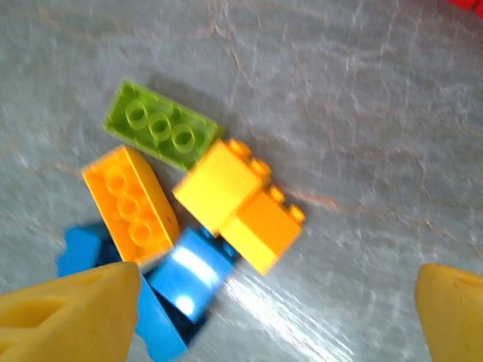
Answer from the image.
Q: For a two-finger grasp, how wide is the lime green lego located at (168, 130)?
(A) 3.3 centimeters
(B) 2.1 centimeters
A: (A)
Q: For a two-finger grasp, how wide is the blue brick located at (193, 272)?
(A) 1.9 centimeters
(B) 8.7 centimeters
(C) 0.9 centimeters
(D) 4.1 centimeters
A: (D)
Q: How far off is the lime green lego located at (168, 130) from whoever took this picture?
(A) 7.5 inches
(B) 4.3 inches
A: (A)
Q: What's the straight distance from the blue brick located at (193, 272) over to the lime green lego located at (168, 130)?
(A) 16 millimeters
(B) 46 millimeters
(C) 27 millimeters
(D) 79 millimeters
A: (D)
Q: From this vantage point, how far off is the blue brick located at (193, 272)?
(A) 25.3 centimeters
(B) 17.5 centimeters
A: (B)
